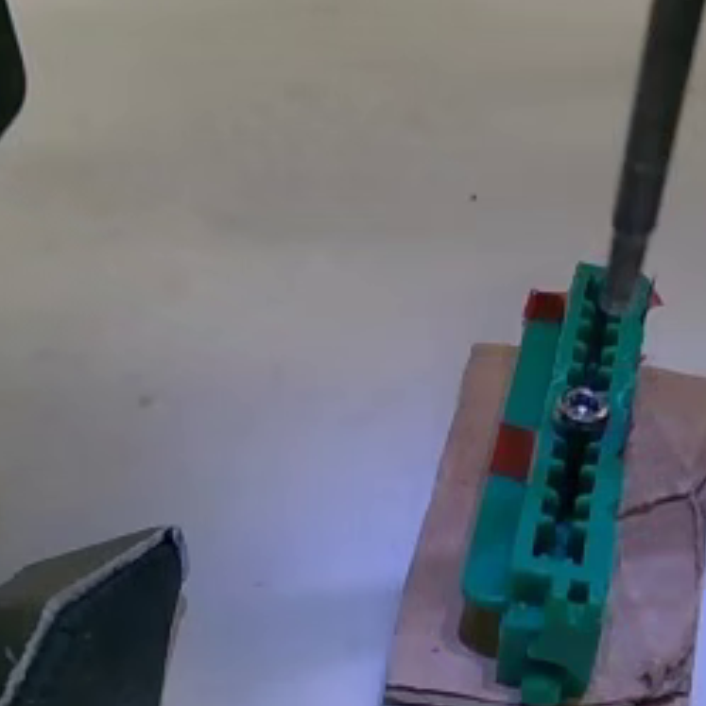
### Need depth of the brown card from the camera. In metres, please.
0.096

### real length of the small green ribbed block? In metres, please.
0.039

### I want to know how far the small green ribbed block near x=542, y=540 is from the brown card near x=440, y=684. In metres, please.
0.016

